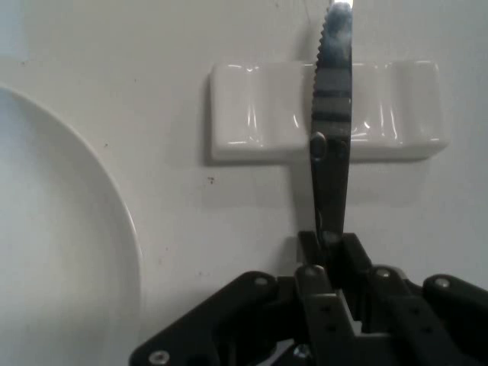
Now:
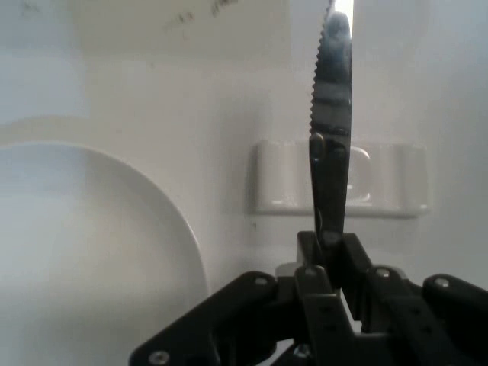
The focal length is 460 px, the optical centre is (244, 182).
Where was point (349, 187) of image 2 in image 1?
hidden
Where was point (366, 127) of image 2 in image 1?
[355, 43]
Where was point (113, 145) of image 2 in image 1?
[15, 81]
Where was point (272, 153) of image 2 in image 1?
[229, 80]
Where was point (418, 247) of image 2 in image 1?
[432, 197]
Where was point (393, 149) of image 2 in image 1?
[392, 66]
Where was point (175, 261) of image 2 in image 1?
[104, 233]
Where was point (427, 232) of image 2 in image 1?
[442, 178]
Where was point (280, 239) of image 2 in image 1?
[247, 197]
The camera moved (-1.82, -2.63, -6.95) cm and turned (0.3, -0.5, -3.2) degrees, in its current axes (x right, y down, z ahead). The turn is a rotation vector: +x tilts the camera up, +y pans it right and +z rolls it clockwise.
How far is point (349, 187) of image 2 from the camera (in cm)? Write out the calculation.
Same point in image 1: hidden, so can't triangulate
Depth ≈ 26.3 cm
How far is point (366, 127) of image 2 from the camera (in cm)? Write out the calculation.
Same point in image 1: (355, 43)
Lens distortion: small
Without the rotation = (355, 43) rotated by (-0.3, 0.5, 3.2) degrees = (367, 52)
Disparity in y = 52 − 127 = -75 px
Pixels from centre = 52 − 182 = -130 px
Depth = (focal length × move down − pixels from centre × move ahead) ÷ disparity = (460 × (-2.63) − (-130) × (-6.95)) ÷ (-75) = (-1209.8 − 903.5) ÷ (-75) = -2113.3 ÷ (-75) = 28.2 cm
